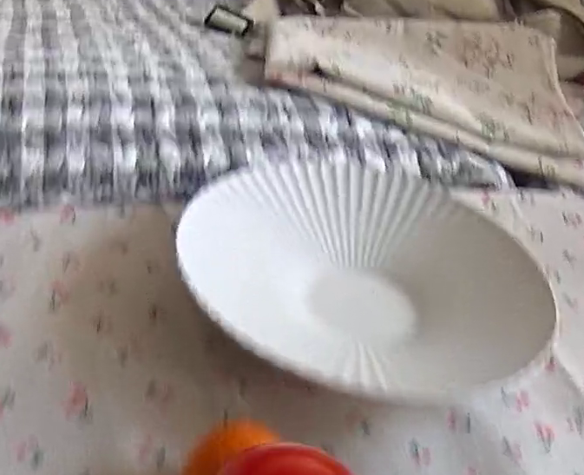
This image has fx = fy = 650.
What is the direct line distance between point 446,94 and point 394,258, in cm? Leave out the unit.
25.5
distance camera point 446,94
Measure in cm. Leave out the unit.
59.7
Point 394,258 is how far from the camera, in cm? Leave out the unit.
41.0
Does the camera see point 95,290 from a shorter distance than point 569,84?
yes
